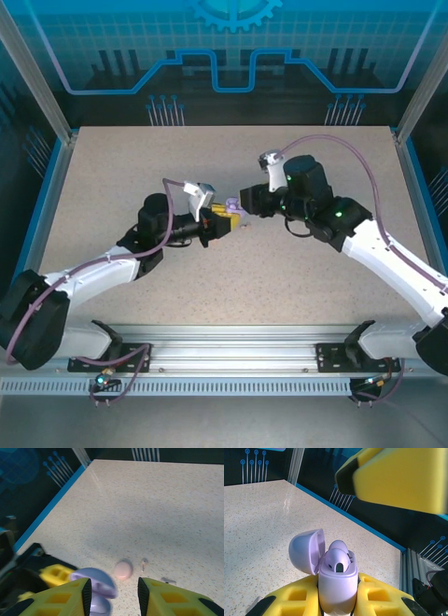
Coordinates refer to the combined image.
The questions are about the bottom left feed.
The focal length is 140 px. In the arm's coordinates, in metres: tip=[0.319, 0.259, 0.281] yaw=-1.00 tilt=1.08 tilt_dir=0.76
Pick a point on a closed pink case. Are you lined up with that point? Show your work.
Closed pink case: pixel (123, 569)
Spot straight below the gripper: (155, 611)
Gap right in the picture ≈ -0.064 m
Gap up in the picture ≈ 0.097 m
Picture right, in the arm's axes = (cos(yaw), sin(yaw)) = (cos(-1.00), sin(-1.00)) = (0.540, -0.841)
Picture up, in the arm's axes = (-sin(yaw), cos(yaw)) = (0.841, 0.540)
Move = gap right × picture right + gap up × picture up = -0.064 × (0.540, -0.841) + 0.097 × (0.841, 0.540) = (0.047, 0.106) m
Target = tip + move = (0.319, 0.259) + (0.047, 0.106) = (0.366, 0.365) m
Distance to move = √(0.047² + 0.106²) = 0.116 m
Lined up (within 0.02 m)? 0.116 ≥ 0.02, so no
